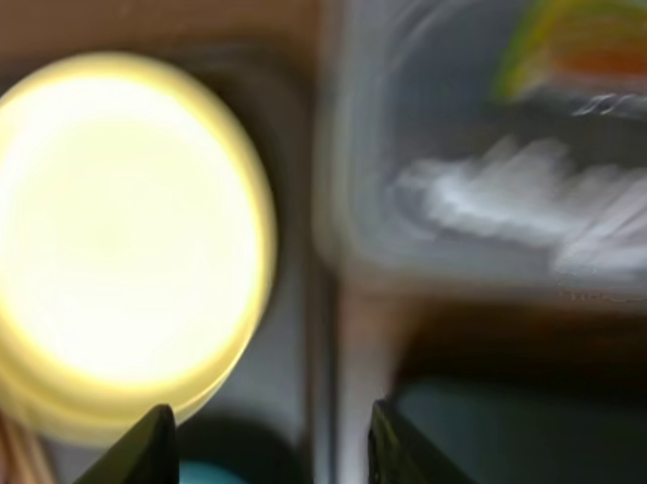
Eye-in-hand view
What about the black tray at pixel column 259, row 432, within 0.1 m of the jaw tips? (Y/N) N
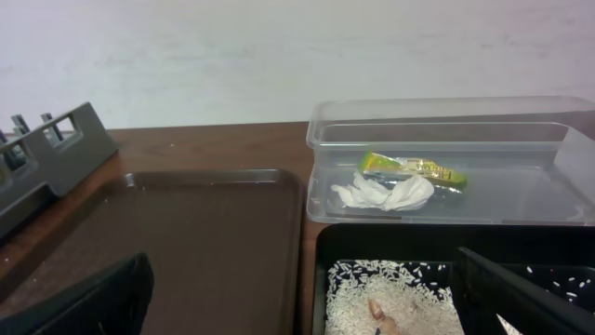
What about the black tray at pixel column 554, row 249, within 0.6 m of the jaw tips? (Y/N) Y
